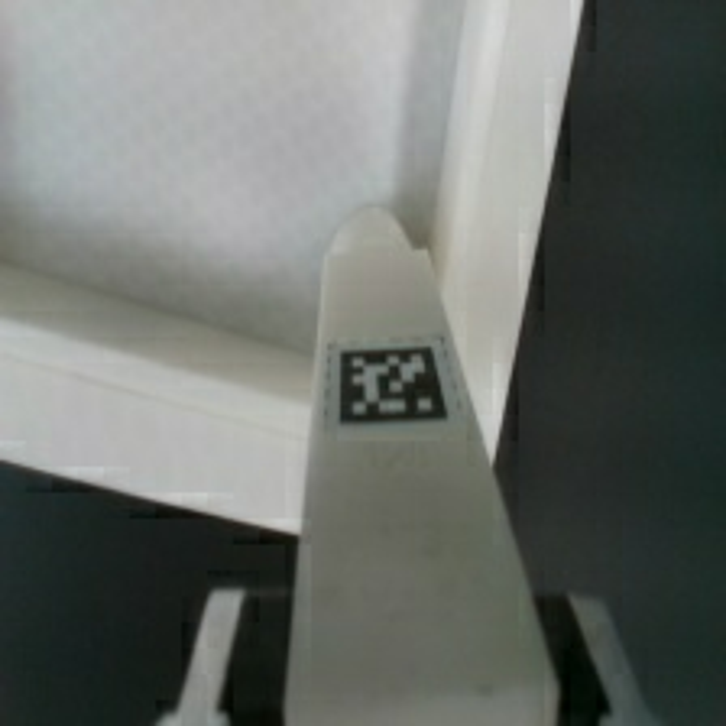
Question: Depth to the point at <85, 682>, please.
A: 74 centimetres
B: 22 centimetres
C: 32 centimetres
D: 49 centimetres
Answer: B

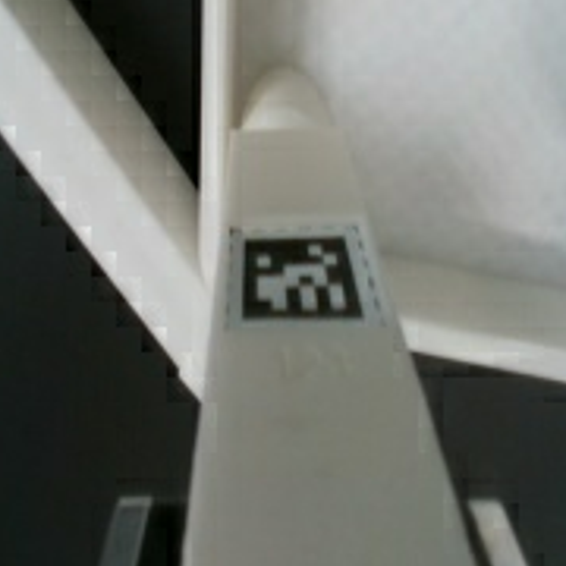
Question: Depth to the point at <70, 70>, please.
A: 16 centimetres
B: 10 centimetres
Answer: A

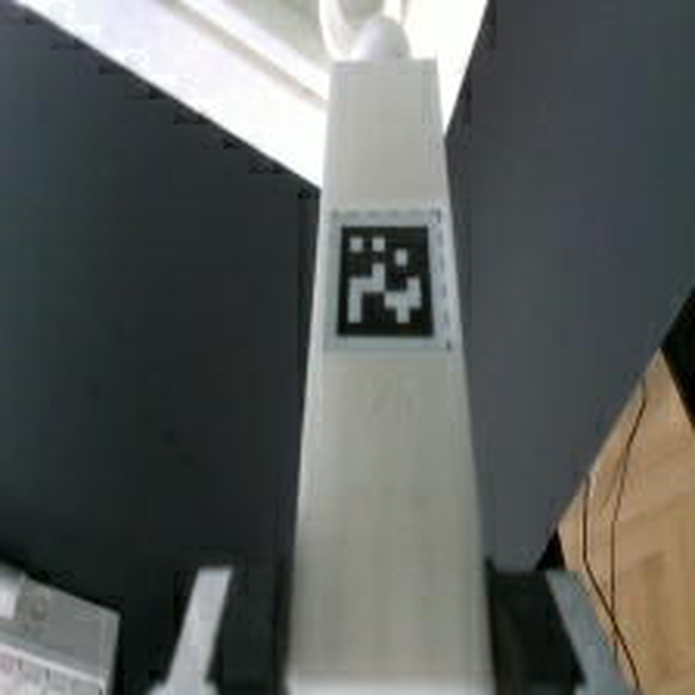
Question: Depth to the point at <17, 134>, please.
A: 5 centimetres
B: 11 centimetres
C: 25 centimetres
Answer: C

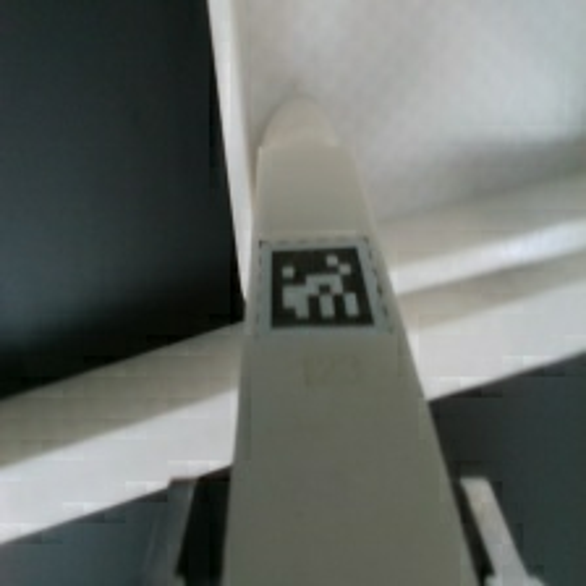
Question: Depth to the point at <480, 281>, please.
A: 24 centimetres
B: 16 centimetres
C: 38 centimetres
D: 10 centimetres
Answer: B

